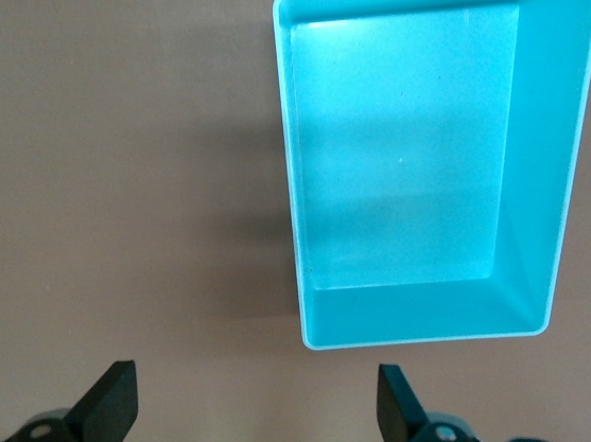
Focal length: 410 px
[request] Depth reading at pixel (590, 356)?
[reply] 21.2 inches
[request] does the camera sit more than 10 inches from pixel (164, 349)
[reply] yes
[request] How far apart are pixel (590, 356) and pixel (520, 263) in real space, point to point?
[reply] 8.9 inches
